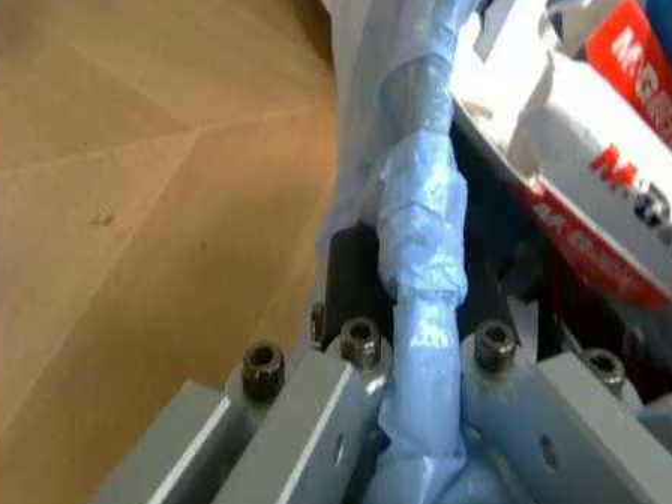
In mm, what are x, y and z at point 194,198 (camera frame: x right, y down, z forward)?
(-141, -40, 489)

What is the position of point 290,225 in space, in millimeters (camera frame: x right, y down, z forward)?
(-46, -20, 496)

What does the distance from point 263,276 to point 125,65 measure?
0.246 m

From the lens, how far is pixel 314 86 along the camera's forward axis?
1.853ft

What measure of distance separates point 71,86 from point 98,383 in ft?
0.821

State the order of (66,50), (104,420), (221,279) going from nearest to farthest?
(104,420)
(221,279)
(66,50)

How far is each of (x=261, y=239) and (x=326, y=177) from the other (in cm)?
8.9

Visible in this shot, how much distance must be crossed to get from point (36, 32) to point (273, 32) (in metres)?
0.259

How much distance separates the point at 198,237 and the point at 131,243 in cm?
6.1

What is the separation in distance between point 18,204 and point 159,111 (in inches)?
5.75

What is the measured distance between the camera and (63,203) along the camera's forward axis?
468 millimetres

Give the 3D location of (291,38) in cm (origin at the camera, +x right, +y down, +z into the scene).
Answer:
(-5.4, -19.7, 58.8)

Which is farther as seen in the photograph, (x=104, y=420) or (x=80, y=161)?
(x=80, y=161)

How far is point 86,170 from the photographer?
483 millimetres

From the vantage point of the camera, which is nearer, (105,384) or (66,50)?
(105,384)

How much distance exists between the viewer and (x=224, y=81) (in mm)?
548

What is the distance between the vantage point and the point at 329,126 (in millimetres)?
549

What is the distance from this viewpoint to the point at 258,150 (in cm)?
52.1

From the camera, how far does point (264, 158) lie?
519 mm

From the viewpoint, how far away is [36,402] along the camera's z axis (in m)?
0.403

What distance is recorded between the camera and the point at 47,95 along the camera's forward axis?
508 mm

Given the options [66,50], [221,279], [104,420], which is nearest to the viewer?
[104,420]
